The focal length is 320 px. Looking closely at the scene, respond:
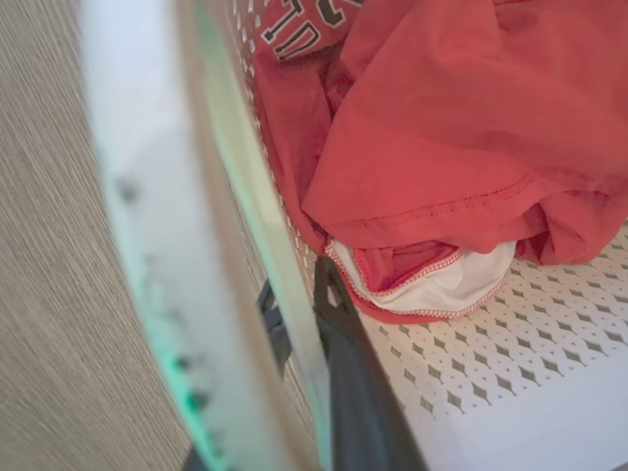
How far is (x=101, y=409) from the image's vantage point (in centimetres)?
24.3

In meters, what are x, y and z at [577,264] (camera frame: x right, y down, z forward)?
(0.151, 0.017, 0.180)

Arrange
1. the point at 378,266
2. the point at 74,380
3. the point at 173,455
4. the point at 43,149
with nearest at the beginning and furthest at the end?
the point at 378,266 < the point at 43,149 < the point at 74,380 < the point at 173,455

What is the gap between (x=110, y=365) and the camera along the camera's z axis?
9.18 inches

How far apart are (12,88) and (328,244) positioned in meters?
0.209

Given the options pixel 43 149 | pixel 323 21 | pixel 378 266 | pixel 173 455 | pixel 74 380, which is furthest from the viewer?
pixel 173 455

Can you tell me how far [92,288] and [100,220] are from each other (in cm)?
4.8

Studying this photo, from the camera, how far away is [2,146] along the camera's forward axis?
0.184 metres

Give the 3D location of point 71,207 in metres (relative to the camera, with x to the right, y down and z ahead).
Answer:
(-0.154, -0.018, 0.199)

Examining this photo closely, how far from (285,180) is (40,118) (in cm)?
16.3

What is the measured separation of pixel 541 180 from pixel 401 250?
2.65 inches

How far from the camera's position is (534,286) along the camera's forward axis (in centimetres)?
17.9

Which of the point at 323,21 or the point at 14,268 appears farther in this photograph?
the point at 14,268

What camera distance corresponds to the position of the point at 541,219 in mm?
160

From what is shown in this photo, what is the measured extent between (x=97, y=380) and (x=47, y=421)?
0.057 meters

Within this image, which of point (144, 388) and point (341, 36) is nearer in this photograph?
point (341, 36)

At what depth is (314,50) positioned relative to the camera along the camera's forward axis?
0.466ft

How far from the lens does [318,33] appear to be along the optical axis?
0.136 metres

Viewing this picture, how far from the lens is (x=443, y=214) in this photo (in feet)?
0.467

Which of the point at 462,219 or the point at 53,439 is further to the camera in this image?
the point at 53,439

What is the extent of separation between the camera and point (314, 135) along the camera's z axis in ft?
0.495

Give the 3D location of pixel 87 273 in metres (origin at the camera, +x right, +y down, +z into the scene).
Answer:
(-0.152, 0.025, 0.212)

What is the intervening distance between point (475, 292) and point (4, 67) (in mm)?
298
